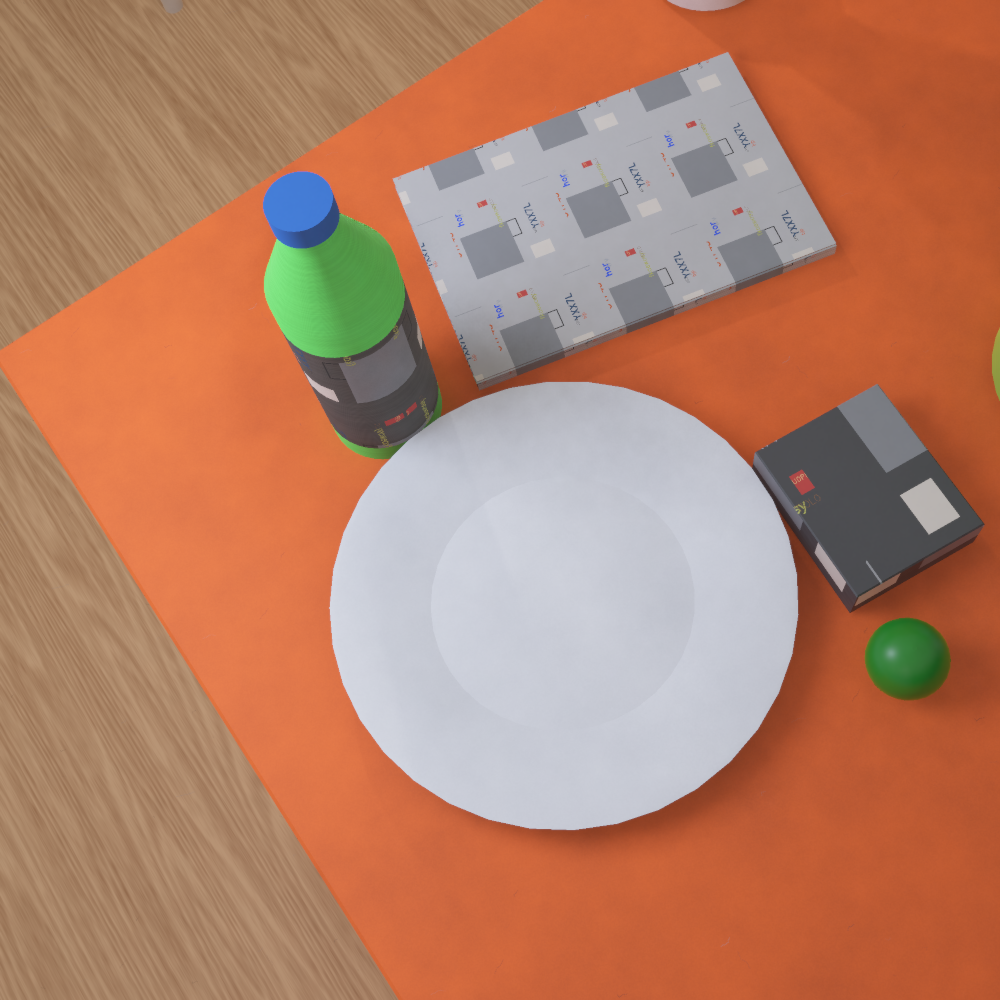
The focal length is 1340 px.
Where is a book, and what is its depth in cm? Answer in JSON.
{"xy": [610, 219], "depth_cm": 76.7}
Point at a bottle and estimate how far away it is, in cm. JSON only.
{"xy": [347, 318], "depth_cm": 60.1}
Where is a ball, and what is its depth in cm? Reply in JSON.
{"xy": [907, 659], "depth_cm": 62.6}
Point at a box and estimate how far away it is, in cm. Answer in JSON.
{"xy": [865, 497], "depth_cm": 67.0}
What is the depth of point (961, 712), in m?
0.653
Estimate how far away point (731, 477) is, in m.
0.694
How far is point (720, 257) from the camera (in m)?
0.750
